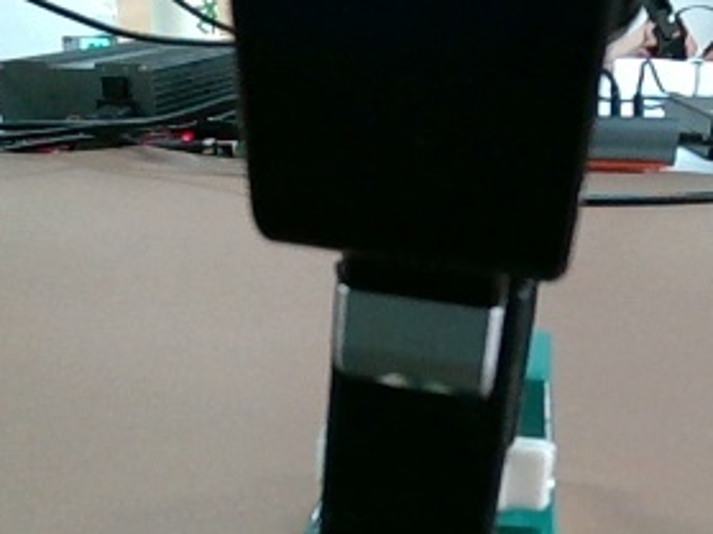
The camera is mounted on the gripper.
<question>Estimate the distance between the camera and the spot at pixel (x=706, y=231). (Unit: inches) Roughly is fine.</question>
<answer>19 in</answer>
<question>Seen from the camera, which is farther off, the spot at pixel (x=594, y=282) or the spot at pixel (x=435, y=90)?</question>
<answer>the spot at pixel (x=594, y=282)</answer>
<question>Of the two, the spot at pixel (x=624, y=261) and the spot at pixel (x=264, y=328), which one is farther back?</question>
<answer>the spot at pixel (x=624, y=261)</answer>
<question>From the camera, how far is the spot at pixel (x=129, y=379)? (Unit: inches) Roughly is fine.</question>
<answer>12 in</answer>
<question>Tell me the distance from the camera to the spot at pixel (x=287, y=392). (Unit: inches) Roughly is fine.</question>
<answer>12 in</answer>
